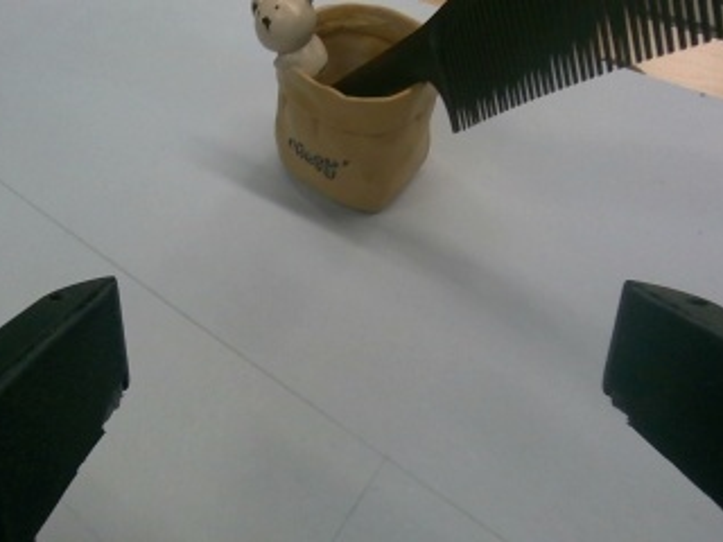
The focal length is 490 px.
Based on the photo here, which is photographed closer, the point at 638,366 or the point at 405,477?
the point at 638,366

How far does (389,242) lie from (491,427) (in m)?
0.103

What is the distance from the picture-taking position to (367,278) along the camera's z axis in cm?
25.0

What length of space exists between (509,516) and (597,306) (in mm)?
108

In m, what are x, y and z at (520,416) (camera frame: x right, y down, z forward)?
(0.067, 0.062, 0.217)

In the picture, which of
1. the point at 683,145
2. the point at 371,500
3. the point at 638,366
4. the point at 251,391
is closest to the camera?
the point at 638,366

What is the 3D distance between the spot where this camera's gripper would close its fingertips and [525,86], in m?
0.108

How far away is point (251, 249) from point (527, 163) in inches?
6.52

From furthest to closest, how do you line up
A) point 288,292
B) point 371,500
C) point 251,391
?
point 288,292 → point 251,391 → point 371,500

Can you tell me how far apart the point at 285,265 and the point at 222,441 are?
92mm

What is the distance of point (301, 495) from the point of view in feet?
0.645

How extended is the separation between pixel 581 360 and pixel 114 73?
0.347 metres

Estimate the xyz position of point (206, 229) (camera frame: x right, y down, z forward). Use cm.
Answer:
(-8.6, -2.3, 26.5)

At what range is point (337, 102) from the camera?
0.692ft

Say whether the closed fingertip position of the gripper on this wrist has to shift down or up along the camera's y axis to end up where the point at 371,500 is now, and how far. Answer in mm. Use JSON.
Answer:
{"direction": "down", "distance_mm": 85}

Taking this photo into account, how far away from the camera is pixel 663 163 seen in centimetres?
29.4

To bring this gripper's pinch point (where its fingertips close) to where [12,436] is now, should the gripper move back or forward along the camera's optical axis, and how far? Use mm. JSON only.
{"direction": "back", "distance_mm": 55}

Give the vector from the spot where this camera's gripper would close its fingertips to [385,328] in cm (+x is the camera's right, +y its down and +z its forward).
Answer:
(1.2, 2.1, 12.4)

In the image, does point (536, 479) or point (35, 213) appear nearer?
point (536, 479)

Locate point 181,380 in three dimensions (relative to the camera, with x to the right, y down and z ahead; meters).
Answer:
(-0.083, 0.051, 0.220)

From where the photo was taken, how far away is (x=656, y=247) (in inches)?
10.39

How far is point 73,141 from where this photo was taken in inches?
11.80

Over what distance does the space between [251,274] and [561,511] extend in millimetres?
171

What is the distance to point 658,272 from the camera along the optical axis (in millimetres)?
256

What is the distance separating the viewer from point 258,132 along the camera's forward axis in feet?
0.999

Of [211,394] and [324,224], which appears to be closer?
[211,394]

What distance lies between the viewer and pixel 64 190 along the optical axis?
27.8cm
